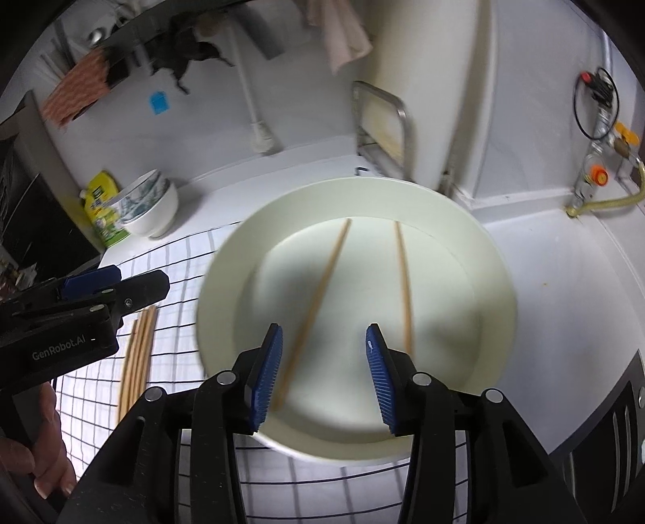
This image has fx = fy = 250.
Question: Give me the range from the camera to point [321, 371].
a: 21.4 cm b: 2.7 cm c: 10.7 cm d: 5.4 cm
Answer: a: 21.4 cm

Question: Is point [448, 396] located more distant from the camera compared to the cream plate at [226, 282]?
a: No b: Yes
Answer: a: No

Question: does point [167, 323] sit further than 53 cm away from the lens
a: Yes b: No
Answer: b: No

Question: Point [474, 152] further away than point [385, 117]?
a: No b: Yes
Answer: a: No

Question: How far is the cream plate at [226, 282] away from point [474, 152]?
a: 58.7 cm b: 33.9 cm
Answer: b: 33.9 cm

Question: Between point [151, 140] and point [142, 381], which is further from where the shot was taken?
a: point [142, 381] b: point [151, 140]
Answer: b: point [151, 140]

